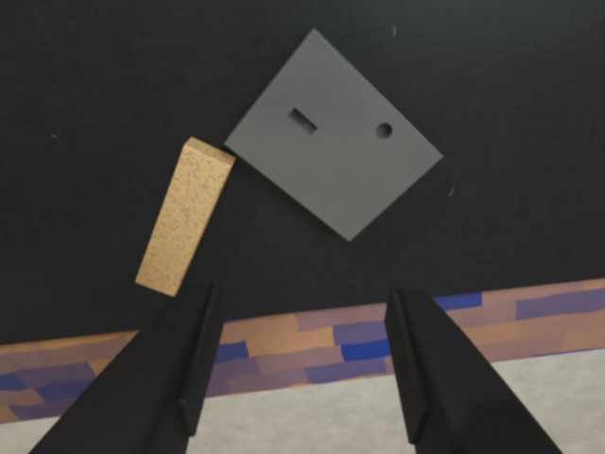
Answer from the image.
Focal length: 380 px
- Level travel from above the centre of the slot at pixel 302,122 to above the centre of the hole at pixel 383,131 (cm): 3.3 cm
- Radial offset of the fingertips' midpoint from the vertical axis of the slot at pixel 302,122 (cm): 2.4 cm
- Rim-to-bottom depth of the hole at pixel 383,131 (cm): 0.5 cm
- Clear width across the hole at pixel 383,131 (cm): 0.7 cm
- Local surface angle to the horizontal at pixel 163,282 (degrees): 0 degrees
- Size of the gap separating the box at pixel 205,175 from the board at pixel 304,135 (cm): 0.8 cm
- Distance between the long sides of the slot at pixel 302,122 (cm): 0.4 cm
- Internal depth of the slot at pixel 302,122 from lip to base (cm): 0.4 cm
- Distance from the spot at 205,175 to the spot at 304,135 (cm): 4.8 cm
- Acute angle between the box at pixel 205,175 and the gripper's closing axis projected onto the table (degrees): 64 degrees
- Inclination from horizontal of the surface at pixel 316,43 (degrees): 0 degrees
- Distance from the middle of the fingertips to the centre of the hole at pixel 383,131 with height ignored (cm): 3.7 cm
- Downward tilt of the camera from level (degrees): 60 degrees
